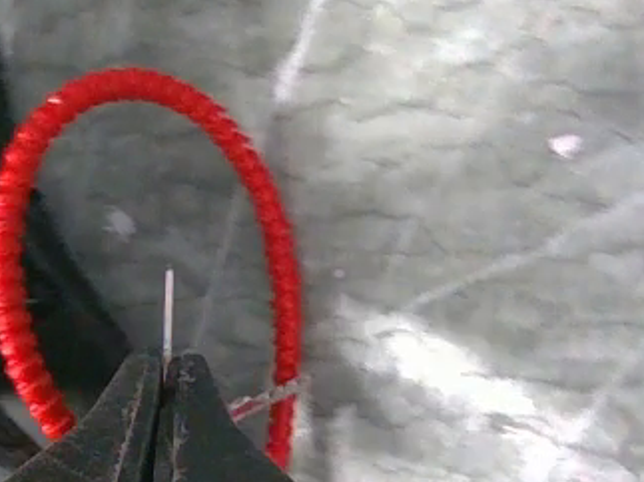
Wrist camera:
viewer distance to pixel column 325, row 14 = 6.1 inches
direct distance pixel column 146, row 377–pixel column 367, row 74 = 2.6 inches
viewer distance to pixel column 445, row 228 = 6.1 inches
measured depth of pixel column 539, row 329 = 5.9 inches
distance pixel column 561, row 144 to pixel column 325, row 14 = 1.8 inches
